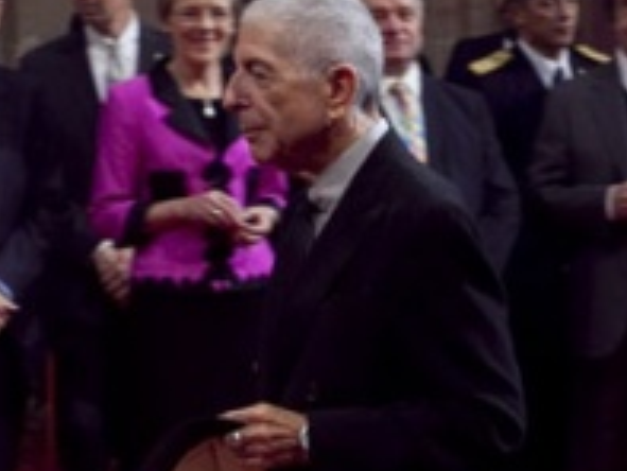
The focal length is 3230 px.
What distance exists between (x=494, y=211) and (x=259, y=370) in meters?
3.32

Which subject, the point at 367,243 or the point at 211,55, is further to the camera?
the point at 211,55

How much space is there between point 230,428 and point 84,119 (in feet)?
12.5

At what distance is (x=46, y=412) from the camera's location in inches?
407

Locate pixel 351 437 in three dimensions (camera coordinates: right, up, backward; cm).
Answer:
(4, -24, -379)

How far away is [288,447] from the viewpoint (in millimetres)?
3789

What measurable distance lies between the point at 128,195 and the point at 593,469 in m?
1.24

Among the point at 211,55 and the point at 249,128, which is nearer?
the point at 249,128

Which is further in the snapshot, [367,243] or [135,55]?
[135,55]

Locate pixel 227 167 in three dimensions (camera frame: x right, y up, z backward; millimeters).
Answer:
(-170, 136, -6459)

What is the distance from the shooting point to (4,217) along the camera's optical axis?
21.4 feet

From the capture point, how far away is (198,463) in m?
3.84

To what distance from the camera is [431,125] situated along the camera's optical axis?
7.14 m

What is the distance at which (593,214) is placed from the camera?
22.7 feet

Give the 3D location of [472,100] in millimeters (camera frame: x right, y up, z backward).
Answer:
(357, 304, -7263)

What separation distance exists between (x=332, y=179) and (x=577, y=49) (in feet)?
13.3

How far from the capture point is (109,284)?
666cm

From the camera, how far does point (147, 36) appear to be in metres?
7.65

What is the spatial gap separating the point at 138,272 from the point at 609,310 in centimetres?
107

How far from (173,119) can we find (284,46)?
2643 mm

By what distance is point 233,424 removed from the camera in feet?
12.5
